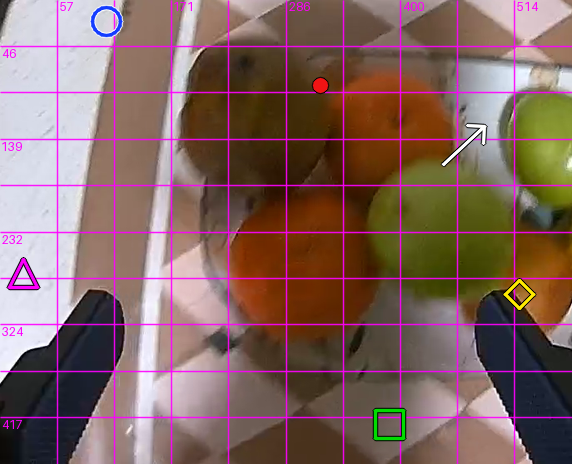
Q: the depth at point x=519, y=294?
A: 192 mm
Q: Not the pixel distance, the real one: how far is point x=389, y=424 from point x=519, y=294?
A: 97 mm
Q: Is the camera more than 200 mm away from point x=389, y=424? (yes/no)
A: yes
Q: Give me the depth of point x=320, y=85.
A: 192 mm
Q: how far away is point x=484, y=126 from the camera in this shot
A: 253 mm
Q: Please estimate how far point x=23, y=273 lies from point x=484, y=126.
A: 264 mm
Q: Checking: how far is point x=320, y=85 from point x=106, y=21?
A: 168 mm
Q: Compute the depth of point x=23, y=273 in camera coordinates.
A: 258 mm
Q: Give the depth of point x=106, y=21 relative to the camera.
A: 279 mm
